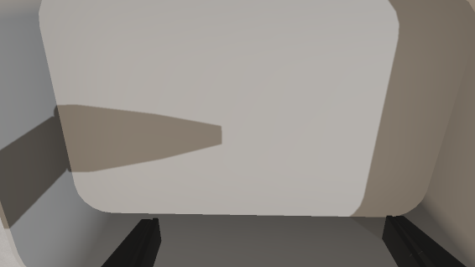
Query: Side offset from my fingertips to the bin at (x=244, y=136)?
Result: left 0.4 in
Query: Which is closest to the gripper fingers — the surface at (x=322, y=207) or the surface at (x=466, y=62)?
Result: the surface at (x=322, y=207)
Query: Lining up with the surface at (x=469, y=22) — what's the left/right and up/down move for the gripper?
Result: right 4.4 in, then up 2.5 in
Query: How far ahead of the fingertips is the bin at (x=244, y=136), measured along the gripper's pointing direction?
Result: 3.7 in
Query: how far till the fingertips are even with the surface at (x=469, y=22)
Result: 3.7 in
